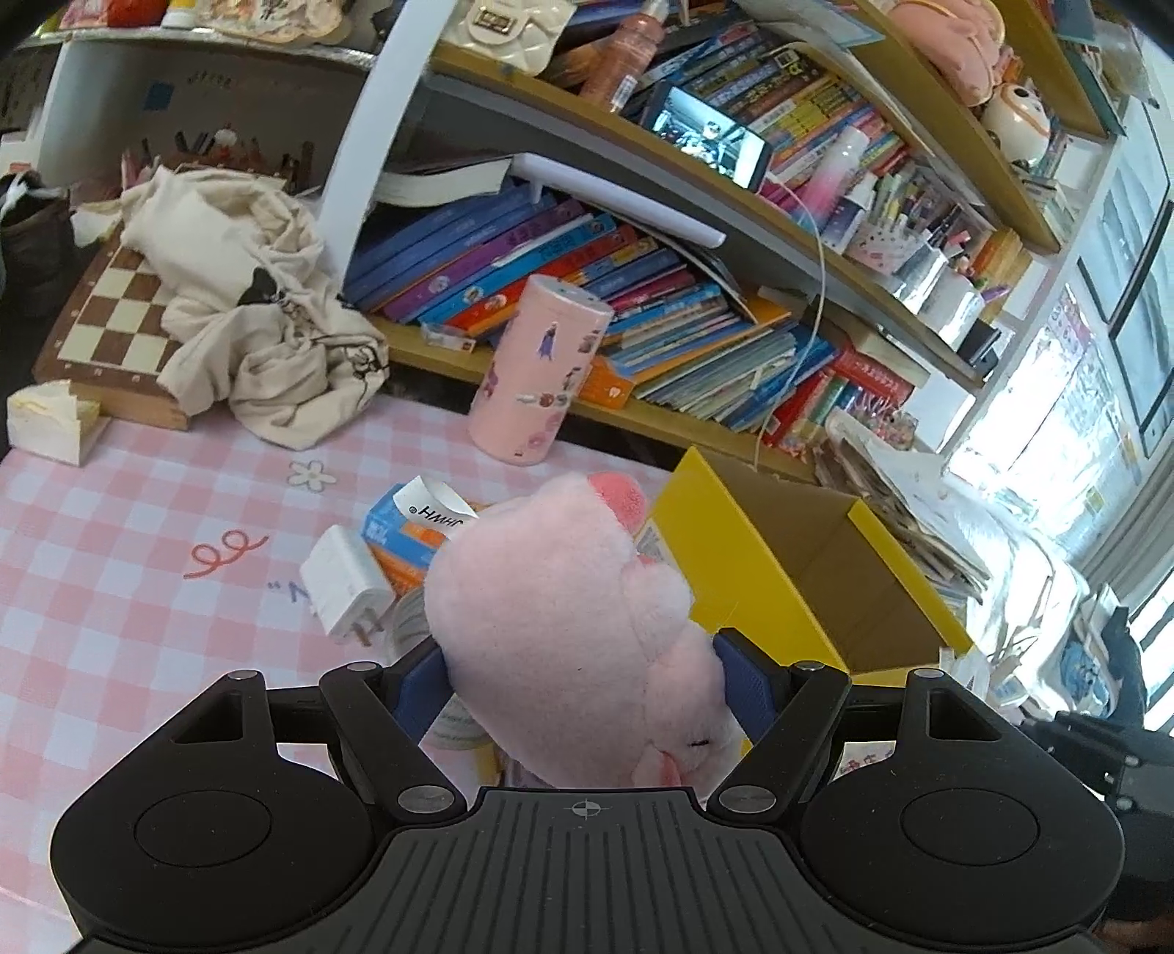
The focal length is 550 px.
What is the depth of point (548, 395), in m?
0.478
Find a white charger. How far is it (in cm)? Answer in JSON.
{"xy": [345, 583], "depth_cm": 26.8}
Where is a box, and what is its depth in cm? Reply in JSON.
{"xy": [763, 587], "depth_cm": 33.0}
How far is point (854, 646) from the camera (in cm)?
49.9
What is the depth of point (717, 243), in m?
0.495
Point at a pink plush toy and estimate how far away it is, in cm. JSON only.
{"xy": [564, 632], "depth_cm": 12.0}
